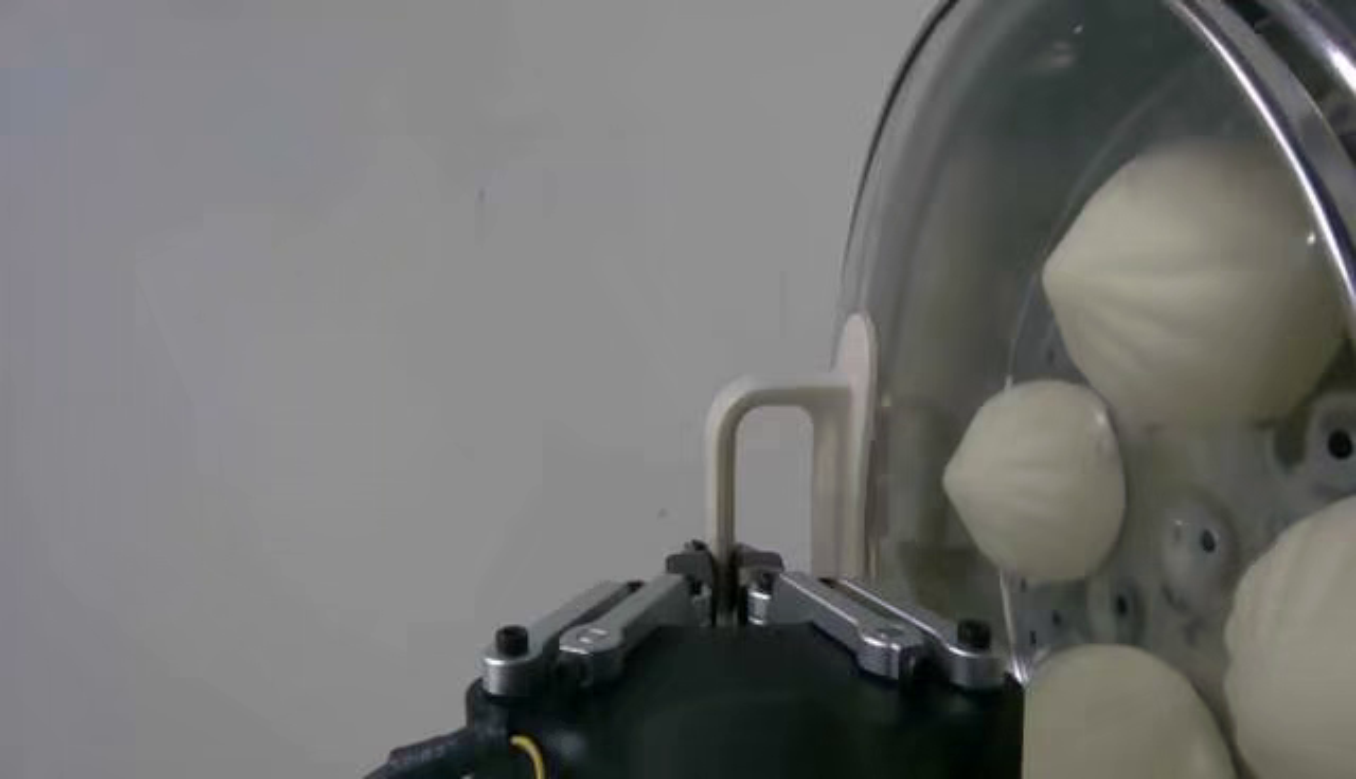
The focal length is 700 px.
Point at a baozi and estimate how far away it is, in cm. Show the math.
Pixel: (1198, 276)
Edge pixels: (1129, 164), (1253, 424)
Size in pixels = sqrt((1253 - 1129)^2 + (424 - 164)^2) = 288 px
Real size ≈ 7.3 cm
Depth = focal length * real size / size in pixels = 700 * 7.3 / 288 = 17.7 cm
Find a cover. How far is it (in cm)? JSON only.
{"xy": [1102, 320], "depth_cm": 18.1}
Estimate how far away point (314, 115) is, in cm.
49.4
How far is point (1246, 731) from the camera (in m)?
0.136
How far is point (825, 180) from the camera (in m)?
0.484
